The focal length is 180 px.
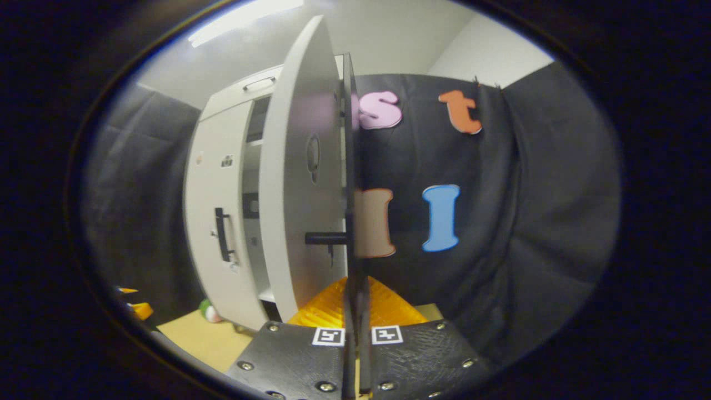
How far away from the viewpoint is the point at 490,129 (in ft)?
1.931

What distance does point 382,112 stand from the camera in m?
0.685

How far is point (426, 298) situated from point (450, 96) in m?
1.141

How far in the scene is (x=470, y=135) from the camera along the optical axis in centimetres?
61.7

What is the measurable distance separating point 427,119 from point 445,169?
0.870ft

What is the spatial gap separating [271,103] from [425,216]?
0.687m

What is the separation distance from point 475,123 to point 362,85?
0.578 metres

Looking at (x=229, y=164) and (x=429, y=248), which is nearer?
(x=229, y=164)

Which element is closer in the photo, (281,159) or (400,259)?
(281,159)

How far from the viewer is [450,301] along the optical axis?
0.732 m

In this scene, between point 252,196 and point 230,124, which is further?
point 252,196

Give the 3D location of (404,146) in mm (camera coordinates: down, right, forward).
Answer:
(-268, 196, 674)

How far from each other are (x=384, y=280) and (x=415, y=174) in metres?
0.544

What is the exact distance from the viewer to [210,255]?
0.362 meters

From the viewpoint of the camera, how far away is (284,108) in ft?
0.303

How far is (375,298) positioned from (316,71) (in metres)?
0.237

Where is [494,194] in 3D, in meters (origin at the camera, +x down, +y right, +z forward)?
(-0.048, 0.598, 0.609)

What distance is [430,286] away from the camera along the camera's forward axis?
28.56 inches

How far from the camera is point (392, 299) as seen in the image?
10.0 cm

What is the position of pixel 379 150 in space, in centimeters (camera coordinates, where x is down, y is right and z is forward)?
(-24.9, 9.4, 69.1)

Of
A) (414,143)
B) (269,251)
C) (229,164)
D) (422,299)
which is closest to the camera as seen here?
(269,251)

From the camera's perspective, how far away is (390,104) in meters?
0.678

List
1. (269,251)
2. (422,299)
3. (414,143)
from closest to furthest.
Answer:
1. (269,251)
2. (414,143)
3. (422,299)
